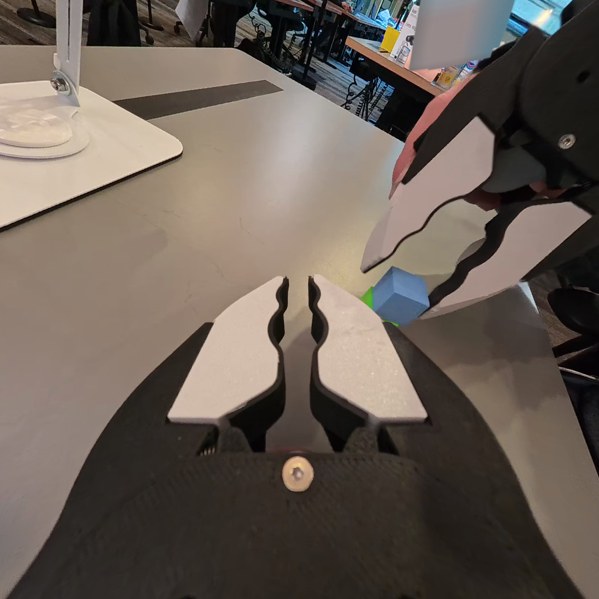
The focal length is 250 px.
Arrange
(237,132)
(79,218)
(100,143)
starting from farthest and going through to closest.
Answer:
(237,132) → (100,143) → (79,218)

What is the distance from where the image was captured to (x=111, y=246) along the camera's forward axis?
190 millimetres

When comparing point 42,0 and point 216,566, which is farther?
point 42,0

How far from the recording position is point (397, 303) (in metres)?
0.157

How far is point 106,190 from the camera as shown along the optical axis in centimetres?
22.0

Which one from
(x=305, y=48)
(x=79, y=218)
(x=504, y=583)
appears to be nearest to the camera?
(x=504, y=583)

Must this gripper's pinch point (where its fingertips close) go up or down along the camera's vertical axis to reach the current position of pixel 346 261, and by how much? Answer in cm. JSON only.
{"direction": "up", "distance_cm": 3.1}

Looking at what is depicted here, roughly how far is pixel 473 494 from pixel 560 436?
0.285 metres

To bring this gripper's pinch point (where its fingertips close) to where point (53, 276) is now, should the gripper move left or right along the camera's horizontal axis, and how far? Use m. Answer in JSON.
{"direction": "left", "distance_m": 0.160}

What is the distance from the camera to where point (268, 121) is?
43.0 centimetres

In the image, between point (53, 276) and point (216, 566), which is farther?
point (53, 276)

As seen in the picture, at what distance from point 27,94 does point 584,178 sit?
1.499 ft

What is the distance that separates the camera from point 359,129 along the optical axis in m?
0.581

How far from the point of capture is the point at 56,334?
5.71 inches

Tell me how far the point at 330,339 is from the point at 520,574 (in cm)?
6.0

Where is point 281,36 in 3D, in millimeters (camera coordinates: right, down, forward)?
(-217, -3250, 3100)

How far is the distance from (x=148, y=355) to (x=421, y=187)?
0.186 metres

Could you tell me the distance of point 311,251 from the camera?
10.46 inches

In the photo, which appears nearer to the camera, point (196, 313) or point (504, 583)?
point (504, 583)

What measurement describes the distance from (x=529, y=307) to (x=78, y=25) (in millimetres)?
582

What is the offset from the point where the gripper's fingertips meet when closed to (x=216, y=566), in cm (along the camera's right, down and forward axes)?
(-1.3, 5.1, -10.4)

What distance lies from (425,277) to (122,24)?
8.378ft

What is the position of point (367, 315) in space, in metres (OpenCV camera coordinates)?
(0.026, 0.006, 0.097)

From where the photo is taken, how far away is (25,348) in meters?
0.136

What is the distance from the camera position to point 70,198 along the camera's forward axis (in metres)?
0.199

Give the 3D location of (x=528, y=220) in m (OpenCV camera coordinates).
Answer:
(0.116, -0.040, 0.127)

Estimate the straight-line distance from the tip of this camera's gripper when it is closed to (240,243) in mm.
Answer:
118
